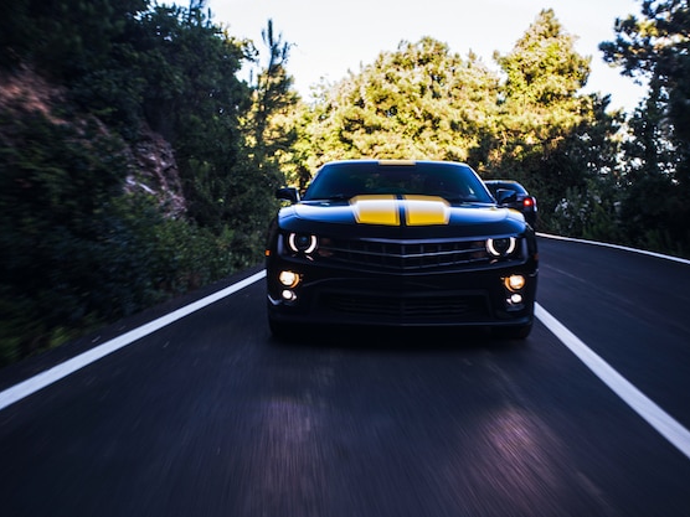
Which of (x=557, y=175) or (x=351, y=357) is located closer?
(x=351, y=357)

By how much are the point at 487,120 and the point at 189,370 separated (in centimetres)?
3950

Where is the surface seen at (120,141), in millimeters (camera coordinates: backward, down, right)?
(-7981, -1214, -2331)

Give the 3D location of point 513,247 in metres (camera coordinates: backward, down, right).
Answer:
(-5.67, -0.08, 1.26)

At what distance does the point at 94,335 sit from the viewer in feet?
19.9

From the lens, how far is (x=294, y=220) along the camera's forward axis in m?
5.79

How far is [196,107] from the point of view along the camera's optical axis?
15.8 metres

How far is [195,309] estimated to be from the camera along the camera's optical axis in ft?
24.4

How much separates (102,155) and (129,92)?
422cm

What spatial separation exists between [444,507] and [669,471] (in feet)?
3.56

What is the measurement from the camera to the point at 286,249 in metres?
5.65

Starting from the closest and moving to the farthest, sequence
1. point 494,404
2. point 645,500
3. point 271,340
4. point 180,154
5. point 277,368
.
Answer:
point 645,500 → point 494,404 → point 277,368 → point 271,340 → point 180,154

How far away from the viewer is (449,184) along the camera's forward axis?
7363mm

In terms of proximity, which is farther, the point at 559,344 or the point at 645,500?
the point at 559,344

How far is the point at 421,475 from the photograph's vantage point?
3096 millimetres

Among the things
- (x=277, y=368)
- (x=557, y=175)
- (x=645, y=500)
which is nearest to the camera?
(x=645, y=500)

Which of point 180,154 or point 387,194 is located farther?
point 180,154

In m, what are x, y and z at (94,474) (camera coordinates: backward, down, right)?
(-3.09, 0.87, -1.01)

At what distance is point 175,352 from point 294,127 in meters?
14.6

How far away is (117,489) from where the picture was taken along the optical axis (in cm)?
293

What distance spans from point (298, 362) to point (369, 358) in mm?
495

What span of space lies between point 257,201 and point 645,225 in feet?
35.1

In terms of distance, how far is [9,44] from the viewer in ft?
32.2
